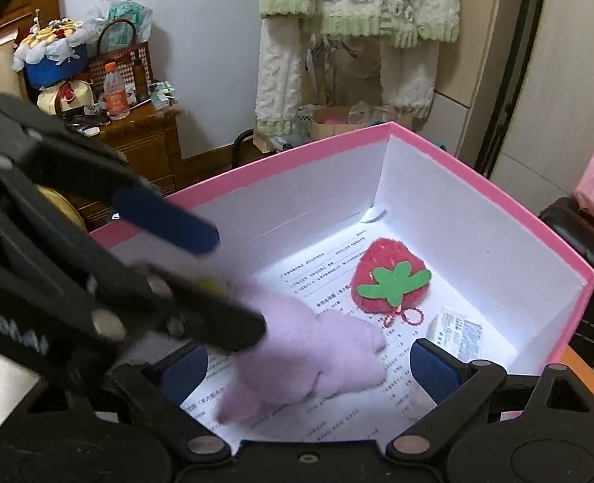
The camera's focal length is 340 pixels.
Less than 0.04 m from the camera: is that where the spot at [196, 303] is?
no
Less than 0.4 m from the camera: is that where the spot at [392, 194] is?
yes
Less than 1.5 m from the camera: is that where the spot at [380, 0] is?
yes
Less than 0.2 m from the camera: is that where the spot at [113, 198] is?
yes
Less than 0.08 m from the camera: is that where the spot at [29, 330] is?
yes
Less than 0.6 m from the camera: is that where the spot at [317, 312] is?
yes
